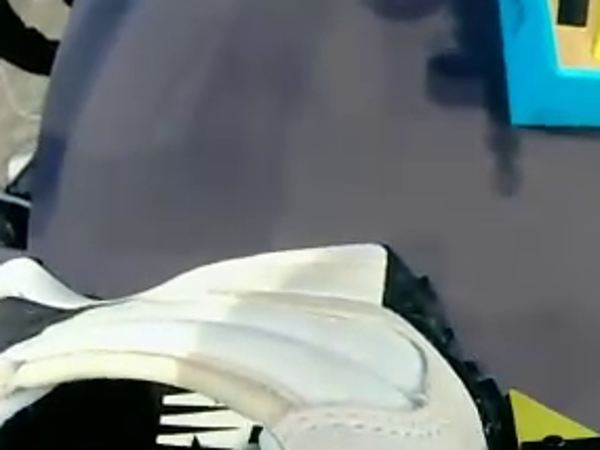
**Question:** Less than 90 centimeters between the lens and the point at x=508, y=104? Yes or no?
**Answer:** yes

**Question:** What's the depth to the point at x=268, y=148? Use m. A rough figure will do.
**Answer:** 0.48 meters

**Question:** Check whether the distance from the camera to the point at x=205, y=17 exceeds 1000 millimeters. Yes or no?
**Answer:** no

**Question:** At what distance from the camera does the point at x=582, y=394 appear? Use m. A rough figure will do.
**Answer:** 0.37 meters

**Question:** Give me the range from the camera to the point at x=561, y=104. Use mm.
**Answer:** 343 millimeters

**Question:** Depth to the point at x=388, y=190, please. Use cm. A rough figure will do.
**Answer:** 44 centimeters

